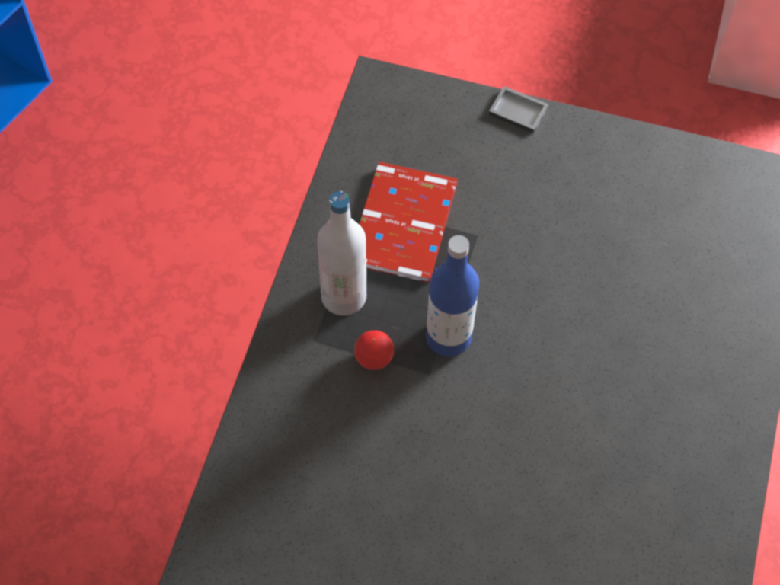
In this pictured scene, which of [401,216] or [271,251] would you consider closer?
[401,216]

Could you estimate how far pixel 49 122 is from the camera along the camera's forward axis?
3.14 meters

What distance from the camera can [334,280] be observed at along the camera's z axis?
2.09 metres

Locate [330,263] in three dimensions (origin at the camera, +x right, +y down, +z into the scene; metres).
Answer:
(-0.094, -0.045, 2.051)

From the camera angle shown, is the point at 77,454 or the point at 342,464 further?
the point at 77,454

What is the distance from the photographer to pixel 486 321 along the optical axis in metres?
2.19

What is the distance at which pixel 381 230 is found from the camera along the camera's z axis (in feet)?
7.41

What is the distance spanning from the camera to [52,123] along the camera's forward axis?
3136mm

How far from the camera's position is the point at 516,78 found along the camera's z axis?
3214mm

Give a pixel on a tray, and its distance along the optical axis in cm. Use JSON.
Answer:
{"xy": [519, 110], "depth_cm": 240.1}

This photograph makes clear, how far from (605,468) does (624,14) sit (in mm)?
1608

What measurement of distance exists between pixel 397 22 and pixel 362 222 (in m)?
1.17

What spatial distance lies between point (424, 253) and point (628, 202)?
0.38 m

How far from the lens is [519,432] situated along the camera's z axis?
2.10 metres

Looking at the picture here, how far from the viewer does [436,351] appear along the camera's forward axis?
84.97 inches

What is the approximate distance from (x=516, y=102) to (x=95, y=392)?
1105 millimetres

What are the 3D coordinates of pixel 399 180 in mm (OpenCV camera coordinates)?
(17, -197, 2307)

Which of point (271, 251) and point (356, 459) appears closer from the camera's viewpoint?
point (356, 459)
